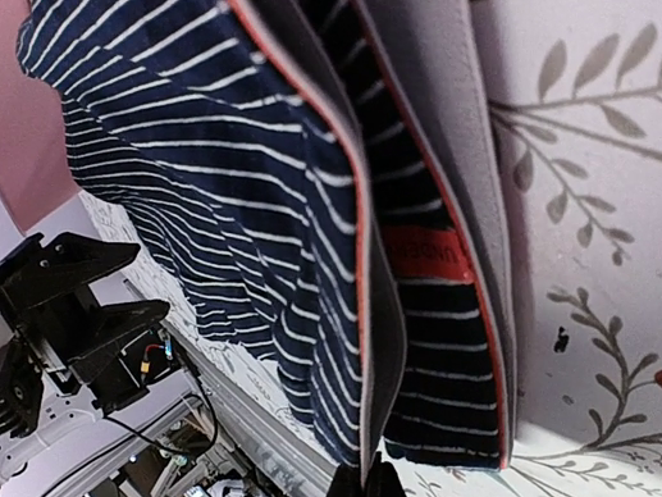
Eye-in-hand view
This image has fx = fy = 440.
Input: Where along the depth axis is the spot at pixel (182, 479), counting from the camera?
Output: 1.329 m
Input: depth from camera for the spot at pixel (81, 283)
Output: 0.233 m
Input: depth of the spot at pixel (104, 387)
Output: 0.530 m
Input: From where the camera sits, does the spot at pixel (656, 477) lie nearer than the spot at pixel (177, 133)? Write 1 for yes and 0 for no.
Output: 1
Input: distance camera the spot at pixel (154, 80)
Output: 0.108 m
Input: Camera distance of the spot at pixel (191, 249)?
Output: 0.186 m
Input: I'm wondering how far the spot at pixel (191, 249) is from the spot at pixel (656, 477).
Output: 0.182 m
